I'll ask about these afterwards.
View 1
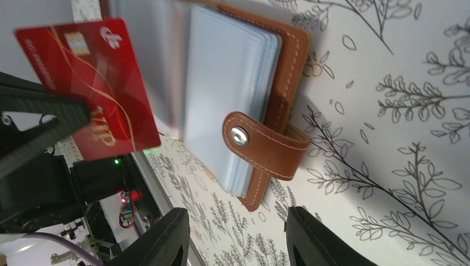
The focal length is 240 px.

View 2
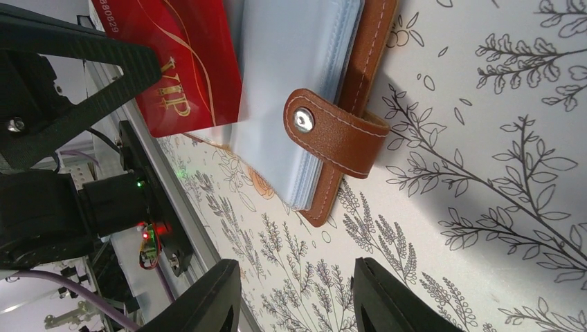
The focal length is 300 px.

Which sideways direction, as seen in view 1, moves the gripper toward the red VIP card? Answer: left
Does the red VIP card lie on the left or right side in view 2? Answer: left
